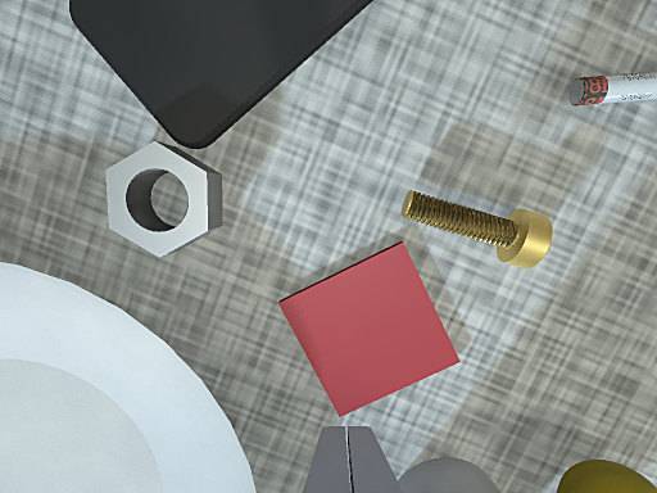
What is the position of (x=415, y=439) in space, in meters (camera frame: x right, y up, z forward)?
(0.041, -0.092, 0.180)

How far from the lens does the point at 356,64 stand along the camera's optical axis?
0.156 m

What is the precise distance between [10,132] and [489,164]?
20.5 centimetres

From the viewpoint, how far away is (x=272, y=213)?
0.165 m

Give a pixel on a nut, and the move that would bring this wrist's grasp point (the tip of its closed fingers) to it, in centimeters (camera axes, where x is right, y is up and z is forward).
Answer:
(137,198), offset (-8.3, 7.9, 3.3)

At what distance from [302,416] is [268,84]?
0.488 ft

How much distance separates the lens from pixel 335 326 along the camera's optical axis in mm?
168

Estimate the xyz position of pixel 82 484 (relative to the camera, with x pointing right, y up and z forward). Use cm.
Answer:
(-11.8, -11.4, 18.1)

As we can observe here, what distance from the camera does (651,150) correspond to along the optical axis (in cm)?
16.0

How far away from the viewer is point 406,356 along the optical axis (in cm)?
16.9

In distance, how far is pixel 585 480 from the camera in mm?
160

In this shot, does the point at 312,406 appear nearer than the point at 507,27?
No

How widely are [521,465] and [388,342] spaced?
0.303 ft

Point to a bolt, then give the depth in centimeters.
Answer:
[512, 236], 15.0 centimeters

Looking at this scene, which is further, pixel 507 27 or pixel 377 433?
pixel 377 433

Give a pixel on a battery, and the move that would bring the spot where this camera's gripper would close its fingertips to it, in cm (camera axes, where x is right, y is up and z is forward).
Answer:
(614, 89), offset (10.5, 12.1, 2.6)

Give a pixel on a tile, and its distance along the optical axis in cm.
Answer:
[370, 329], 16.8 cm

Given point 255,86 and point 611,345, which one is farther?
point 611,345

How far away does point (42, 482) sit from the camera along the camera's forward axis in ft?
0.593

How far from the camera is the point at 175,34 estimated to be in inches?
5.79

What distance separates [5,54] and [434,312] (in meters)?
0.211
